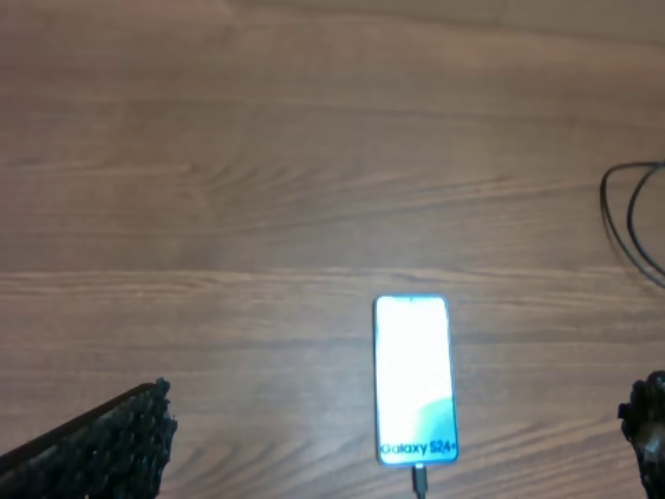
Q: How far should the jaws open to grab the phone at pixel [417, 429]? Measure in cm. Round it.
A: 7
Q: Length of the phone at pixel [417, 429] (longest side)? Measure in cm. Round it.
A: 16
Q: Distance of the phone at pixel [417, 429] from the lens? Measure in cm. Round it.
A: 42
